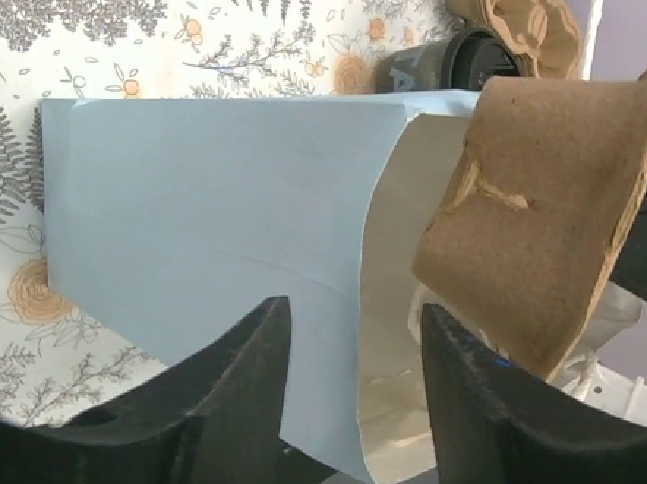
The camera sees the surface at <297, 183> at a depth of 0.176 meters.
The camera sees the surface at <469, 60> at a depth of 0.434 meters.
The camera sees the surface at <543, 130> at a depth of 0.133 meters.
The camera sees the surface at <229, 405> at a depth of 0.083 meters.
